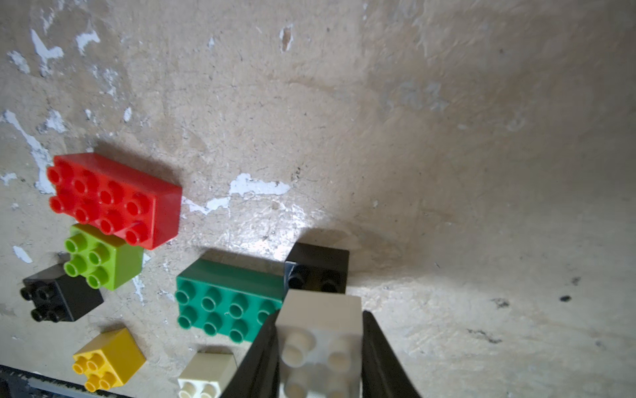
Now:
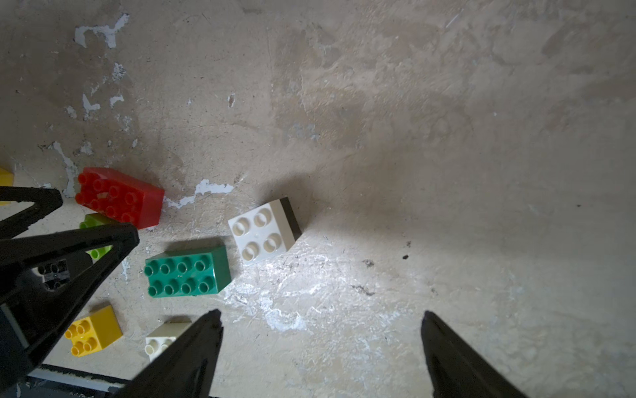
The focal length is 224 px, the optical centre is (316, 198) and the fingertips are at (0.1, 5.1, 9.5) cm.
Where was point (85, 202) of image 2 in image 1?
[66, 210]
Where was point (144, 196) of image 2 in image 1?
[153, 203]
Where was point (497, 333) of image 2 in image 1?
out of view
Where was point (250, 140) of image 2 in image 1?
[320, 111]
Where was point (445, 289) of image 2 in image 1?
[620, 344]
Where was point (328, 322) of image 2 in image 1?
[425, 369]
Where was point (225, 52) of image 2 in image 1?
out of view
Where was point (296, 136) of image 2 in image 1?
[404, 105]
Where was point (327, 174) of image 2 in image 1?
[453, 170]
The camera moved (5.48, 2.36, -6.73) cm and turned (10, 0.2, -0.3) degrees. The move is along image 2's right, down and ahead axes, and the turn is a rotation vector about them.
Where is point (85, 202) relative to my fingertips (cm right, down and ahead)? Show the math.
Match in image 1: (66, 210)
Lens distortion: small
Without the rotation = (66, 210) rotated by (-10, -0.2, 0.3) degrees = (58, 249)
Parallax in y = 249 - 202 = 47 px
Pixels from centre = 249 - 198 = 51 px
Depth = (focal length * move down - pixels from centre * move ahead) / parallax = (224 * 2.36 - 51 * (-6.73)) / 47 = (528.64 - (-343.23)) / 47 = 871.87 / 47 = 18.6 cm
Right of the camera = (x - centre x) * depth / focal length = (85 - 316) * 18.6 / 224 = -19.2 cm
Down from the camera = (y - centre y) * depth / focal length = (202 - 198) * 18.6 / 224 = 0.3 cm
Offset = (right, down, depth) - fingertips = (-19.2, 0.3, 18.6) - (0.1, 5.1, 9.5) = (-19.3, -4.8, 9.1) cm
Between the fingers? no
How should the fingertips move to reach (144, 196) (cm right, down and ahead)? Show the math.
Match in image 1: (153, 203)
Lens distortion: small
Without the rotation = (153, 203) rotated by (-10, -0.2, 0.3) degrees = (149, 242)
Parallax in y = 242 - 196 = 46 px
Pixels from centre = 242 - 198 = 44 px
Depth = (focal length * move down - pixels from centre * move ahead) / parallax = (224 * 2.36 - 44 * (-6.73)) / 46 = (528.64 - (-296.12)) / 46 = 824.76 / 46 = 17.9 cm
Right of the camera = (x - centre x) * depth / focal length = (144 - 316) * 17.9 / 224 = -13.7 cm
Down from the camera = (y - centre y) * depth / focal length = (196 - 198) * 17.9 / 224 = -0.2 cm
Offset = (right, down, depth) - fingertips = (-13.7, -0.2, 17.9) - (0.1, 5.1, 9.5) = (-13.8, -5.3, 8.4) cm
Between the fingers? no
